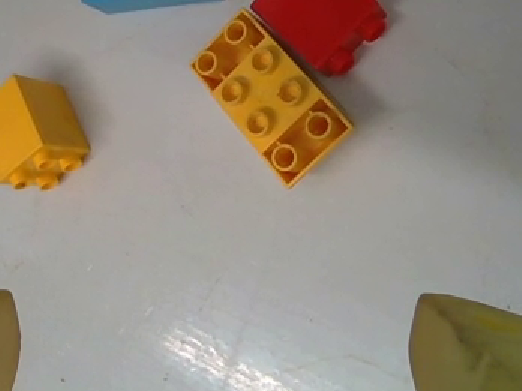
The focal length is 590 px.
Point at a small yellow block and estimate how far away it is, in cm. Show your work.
Location: (27, 125)
Edges: (8, 80), (51, 185)
Span in the image = sqrt((51 - 8)^2 + (185 - 80)^2) = 113 px
Actual span ≈ 5.2 cm
Distance = focal length * actual span / span in the image = 590 * 5.2 / 113 = 27.2 cm
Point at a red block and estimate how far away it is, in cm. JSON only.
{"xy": [321, 14], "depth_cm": 21.2}
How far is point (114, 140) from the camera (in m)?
0.268
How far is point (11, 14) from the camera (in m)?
0.312
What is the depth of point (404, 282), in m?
0.200
